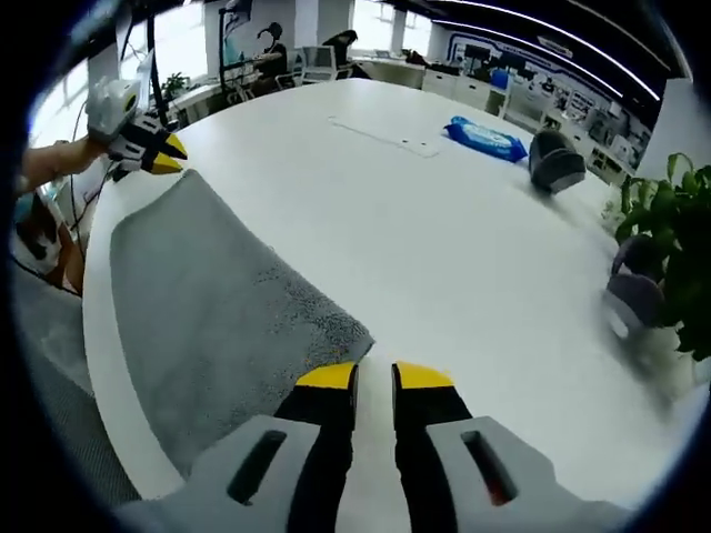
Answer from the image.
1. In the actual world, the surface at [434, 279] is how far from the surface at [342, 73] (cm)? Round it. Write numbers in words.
two hundred ninety-nine centimetres
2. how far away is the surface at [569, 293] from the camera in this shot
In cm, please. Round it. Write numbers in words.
nineteen centimetres
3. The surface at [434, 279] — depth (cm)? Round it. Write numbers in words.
twenty centimetres
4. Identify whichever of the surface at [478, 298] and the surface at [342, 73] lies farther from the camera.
the surface at [342, 73]
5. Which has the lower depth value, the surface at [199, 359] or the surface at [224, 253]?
the surface at [199, 359]
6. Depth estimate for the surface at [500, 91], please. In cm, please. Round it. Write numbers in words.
one hundred eighty-one centimetres
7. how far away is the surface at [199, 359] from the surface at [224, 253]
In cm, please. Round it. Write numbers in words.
ten centimetres
